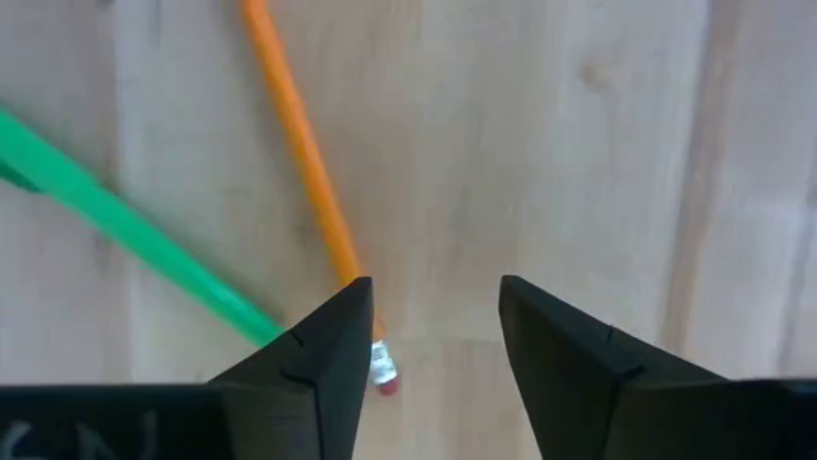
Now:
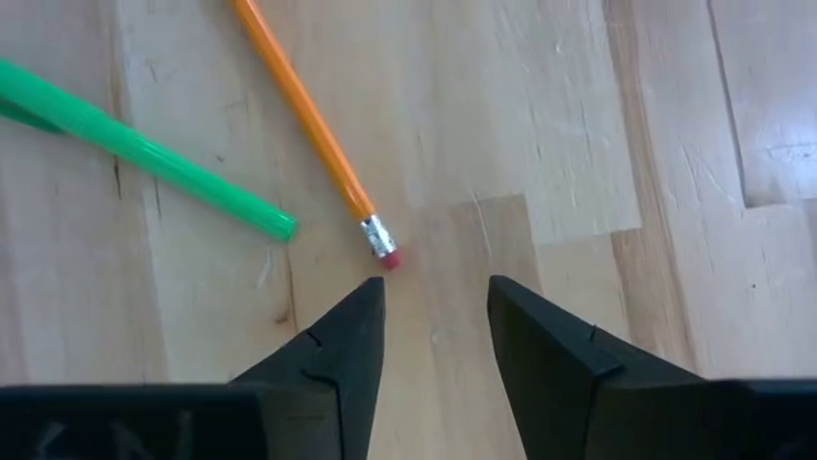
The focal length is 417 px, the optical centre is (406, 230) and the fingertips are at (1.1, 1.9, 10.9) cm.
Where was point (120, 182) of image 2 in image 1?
[106, 254]
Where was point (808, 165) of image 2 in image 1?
out of view
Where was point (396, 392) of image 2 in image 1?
out of view
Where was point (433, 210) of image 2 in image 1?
[430, 340]
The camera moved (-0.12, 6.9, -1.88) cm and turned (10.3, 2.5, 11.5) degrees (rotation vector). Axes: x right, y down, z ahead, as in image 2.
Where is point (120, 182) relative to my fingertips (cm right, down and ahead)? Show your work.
In image 1: (106, 254)
Lens distortion: small
With the camera's turn undone = (106, 254) rotated by (-10.3, -2.5, -11.5) degrees = (84, 399)
Shift in y = 399 - 182 = 217 px
Pixels from centre = 399 - 230 = 169 px
Depth = (focal length × move down - pixels from centre × move ahead) / shift = (417 × 6.9 - 169 × (-1.88)) / 217 = (2877.3 - (-317.72)) / 217 = 3195.02 / 217 = 14.7 cm
Right of the camera = (x - centre x) × depth / focal length = (120 - 406) × 14.7 / 417 = -10.1 cm
Down from the camera = (y - centre y) × depth / focal length = (182 - 230) × 14.7 / 417 = -1.7 cm
Offset = (right, down, depth) - fingertips = (-10.1, -1.7, 14.7) - (1.1, 1.9, 10.9) = (-11.2, -3.6, 3.8) cm
Between the fingers? no
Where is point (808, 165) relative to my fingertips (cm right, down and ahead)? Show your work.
In image 1: out of view, so can't triangulate
Depth by eye ≈ 16.4 cm
Right of the camera ≈ 16.0 cm
Down from the camera ≈ -2.6 cm
Offset = (right, down, depth) - fingertips = (16.0, -2.6, 16.4) - (1.1, 1.9, 10.9) = (14.9, -4.5, 5.5) cm
Between the fingers? no
